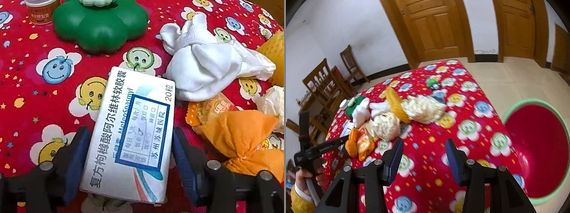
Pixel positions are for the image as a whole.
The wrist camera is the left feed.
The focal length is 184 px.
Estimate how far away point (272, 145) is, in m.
0.135
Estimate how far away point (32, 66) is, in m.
0.143
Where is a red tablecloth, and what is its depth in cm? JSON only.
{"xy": [1, 95], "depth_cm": 12.3}
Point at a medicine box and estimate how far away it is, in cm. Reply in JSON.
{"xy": [133, 139], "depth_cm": 10.4}
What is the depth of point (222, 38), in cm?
20.5
